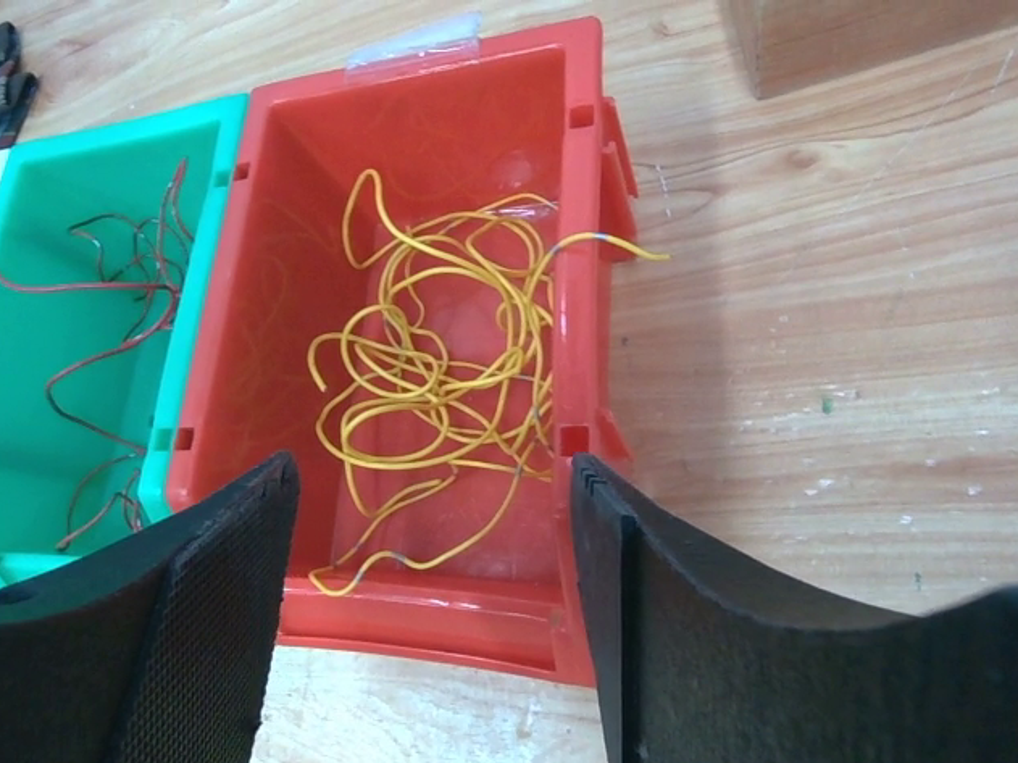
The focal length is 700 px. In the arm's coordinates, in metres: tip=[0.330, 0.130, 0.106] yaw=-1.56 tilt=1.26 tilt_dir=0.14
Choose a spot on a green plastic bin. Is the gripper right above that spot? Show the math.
Green plastic bin: at (0, 458)
Going straight down, the gripper lands at: (549, 537)
Error right in the picture ≈ -0.203 m
Error up in the picture ≈ 0.033 m
Picture right, in the arm's axes = (cos(yaw), sin(yaw)) = (cos(-1.56), sin(-1.56)) = (0.011, -1.000)
Picture up, in the arm's axes = (-sin(yaw), cos(yaw)) = (1.000, 0.011)
Move = error right · picture right + error up · picture up = -0.203 · (0.011, -1.000) + 0.033 · (1.000, 0.011) = (0.031, 0.203) m
Goal = tip + move = (0.330, 0.130) + (0.031, 0.203) = (0.361, 0.333) m
Length of the move = √(0.031² + 0.203²) = 0.205 m
Lined up (within 0.02 m)? 0.205 ≥ 0.02, so no
